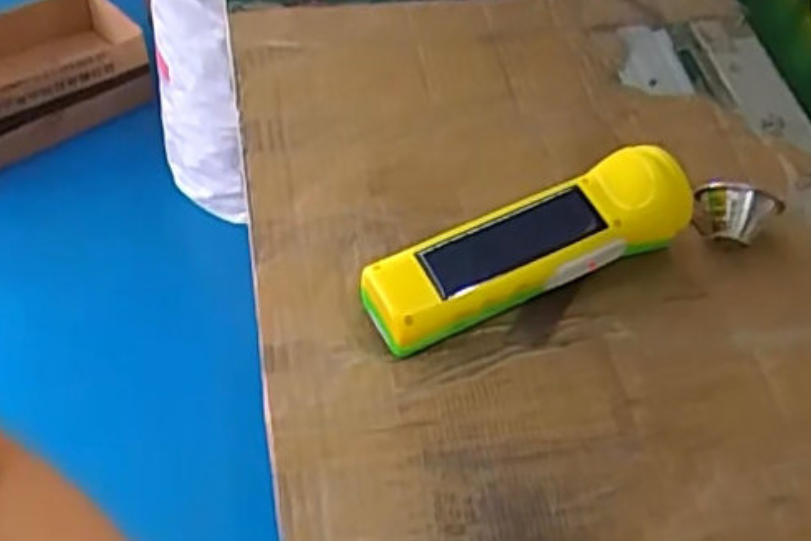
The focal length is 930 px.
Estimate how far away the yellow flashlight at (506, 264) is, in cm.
45.4
